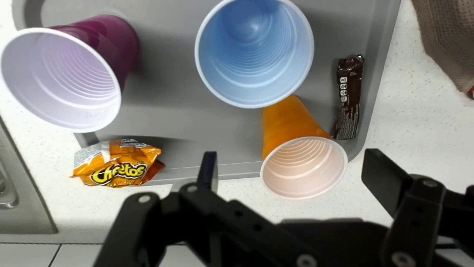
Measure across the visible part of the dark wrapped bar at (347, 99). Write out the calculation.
Actual size ≈ 11.7 cm
Opposite edges: (344, 139), (351, 55)
Size in pixels = √((351 - 344)² + (139 - 55)²) = 84 px
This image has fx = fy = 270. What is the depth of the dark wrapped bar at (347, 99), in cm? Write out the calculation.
Depth = focal length × actual size / size in pixels = 270 × 11.7 / 84 = 37.6 cm
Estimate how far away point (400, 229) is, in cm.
8.5
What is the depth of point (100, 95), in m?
0.27
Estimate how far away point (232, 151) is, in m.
0.42
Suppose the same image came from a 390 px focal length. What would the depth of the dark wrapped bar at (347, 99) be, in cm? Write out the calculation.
Depth = focal length × actual size / size in pixels = 390 × 11.7 / 84 = 54.3 cm
